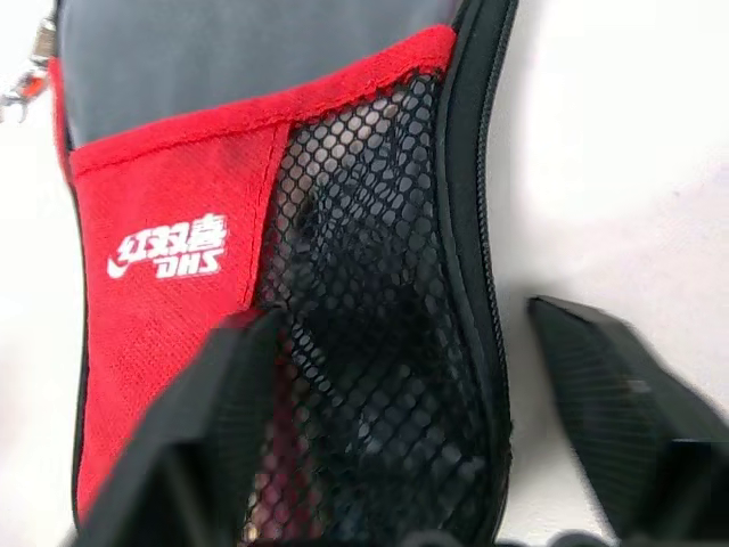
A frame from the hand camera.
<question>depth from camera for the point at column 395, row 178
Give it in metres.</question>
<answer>0.098 m</answer>
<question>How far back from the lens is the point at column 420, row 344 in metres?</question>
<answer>0.091 m</answer>
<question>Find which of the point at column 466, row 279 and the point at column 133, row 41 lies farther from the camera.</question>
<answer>the point at column 133, row 41</answer>
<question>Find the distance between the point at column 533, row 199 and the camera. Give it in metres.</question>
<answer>0.105 m</answer>
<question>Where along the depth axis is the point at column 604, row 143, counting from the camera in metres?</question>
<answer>0.099 m</answer>
